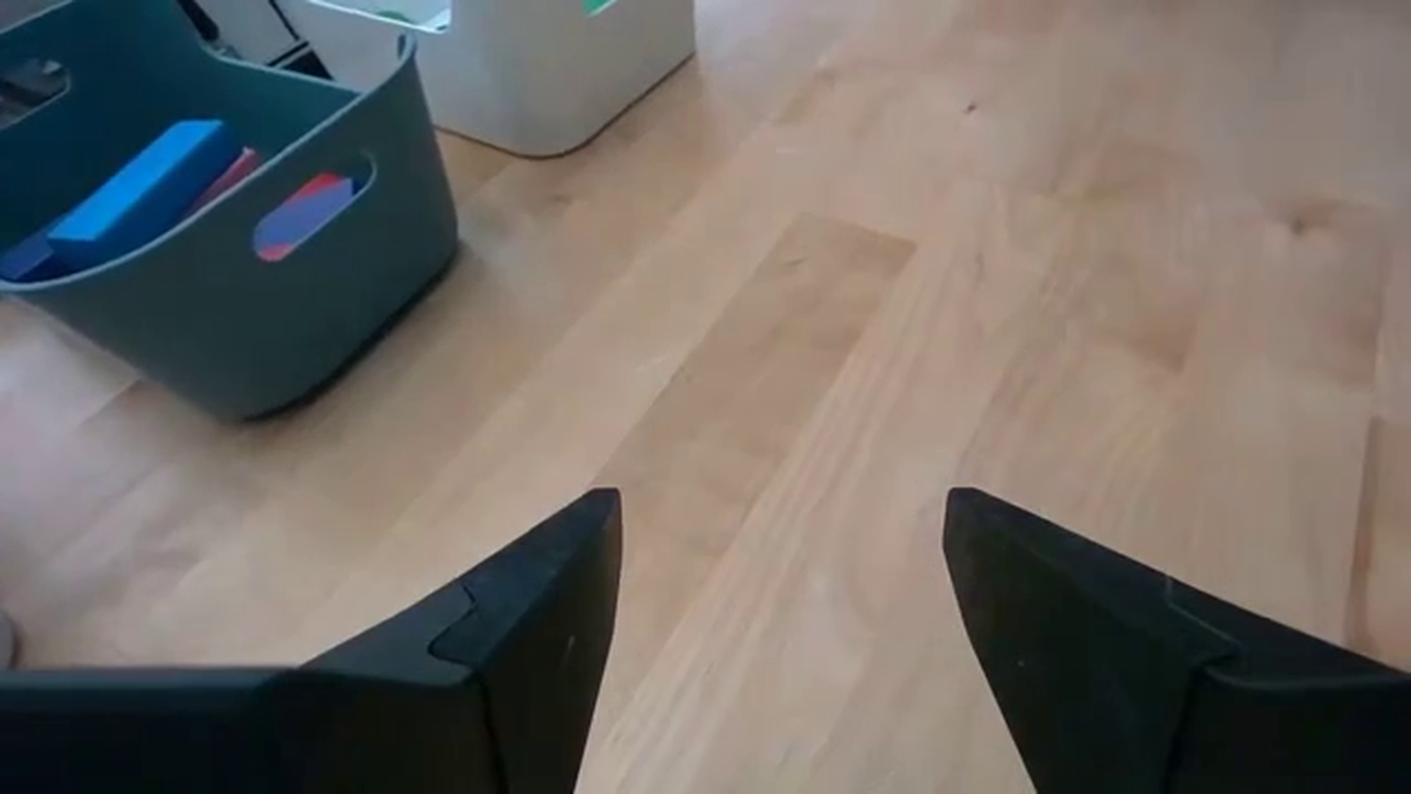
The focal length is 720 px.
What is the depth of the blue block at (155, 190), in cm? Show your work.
Real size ≈ 7.9 cm
Opposite edges: (66, 266), (227, 129)
Apparent size = √((227 − 66)² + (266 − 129)²) = 211 px
Distance = focal length × real size / apparent size = 720 × 7.9 / 211 = 27.0 cm
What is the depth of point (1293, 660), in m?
0.057
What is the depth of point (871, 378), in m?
0.228
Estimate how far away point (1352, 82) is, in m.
0.291
